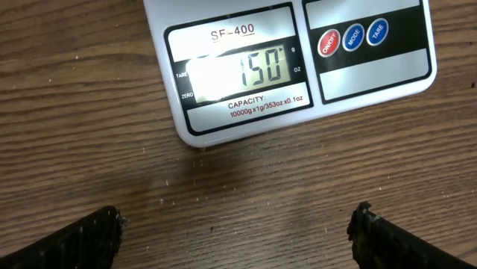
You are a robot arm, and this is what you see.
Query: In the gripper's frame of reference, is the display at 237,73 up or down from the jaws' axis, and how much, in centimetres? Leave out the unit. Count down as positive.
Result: -4.5
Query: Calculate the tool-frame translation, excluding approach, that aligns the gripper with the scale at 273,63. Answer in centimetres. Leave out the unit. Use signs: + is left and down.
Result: [-1.9, -5.0]
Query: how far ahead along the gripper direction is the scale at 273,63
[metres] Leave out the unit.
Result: 0.060
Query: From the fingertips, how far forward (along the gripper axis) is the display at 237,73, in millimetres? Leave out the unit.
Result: 57
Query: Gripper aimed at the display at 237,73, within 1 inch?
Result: no
